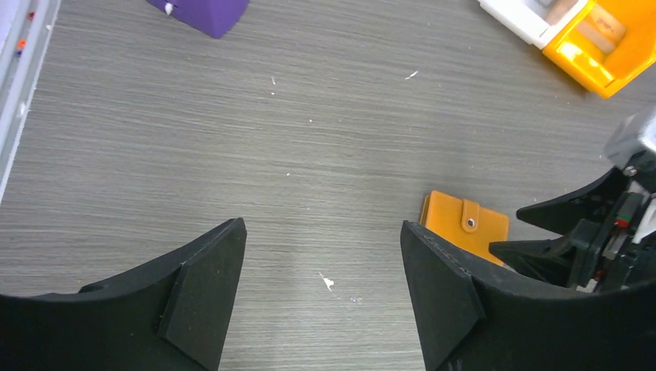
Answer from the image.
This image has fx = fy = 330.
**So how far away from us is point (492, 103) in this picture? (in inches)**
18.5 inches

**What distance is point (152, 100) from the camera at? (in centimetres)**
36.9 centimetres

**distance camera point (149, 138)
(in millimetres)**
358 millimetres

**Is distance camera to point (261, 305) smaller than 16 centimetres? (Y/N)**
N

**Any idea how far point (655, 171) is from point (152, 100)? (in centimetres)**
43.1 centimetres

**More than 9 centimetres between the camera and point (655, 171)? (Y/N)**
Y

